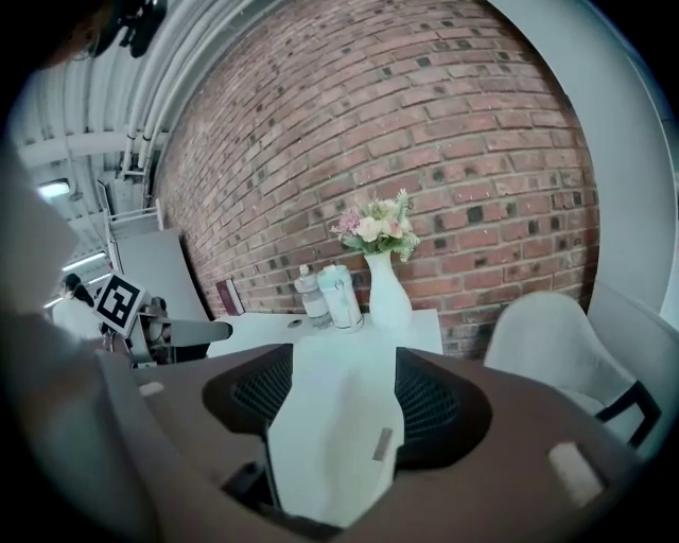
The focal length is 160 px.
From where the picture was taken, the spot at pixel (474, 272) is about 359 millimeters away.
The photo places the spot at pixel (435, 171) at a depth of 327 millimeters.
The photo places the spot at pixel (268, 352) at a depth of 71 millimeters.
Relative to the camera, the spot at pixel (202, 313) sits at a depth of 998 millimeters.
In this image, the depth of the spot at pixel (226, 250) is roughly 755 millimeters.
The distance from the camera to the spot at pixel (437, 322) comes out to 343 millimeters.
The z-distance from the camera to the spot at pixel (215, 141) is 570 millimeters.
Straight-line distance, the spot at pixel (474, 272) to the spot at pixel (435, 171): 280 millimeters.
